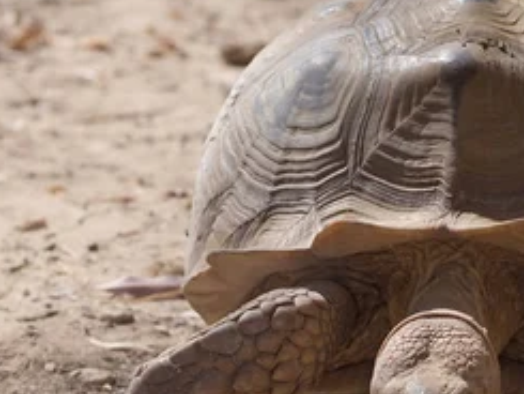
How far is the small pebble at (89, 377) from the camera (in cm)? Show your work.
Endpoints: (71, 376), (113, 376)
True span ≈ 12.5 cm
Apparent span = 113 - 71 = 42 px
Focal length ≈ 1630 px
Distance from the camera = focal length × true span / apparent span = 1630 × 12.5 / 42 = 485.1 cm
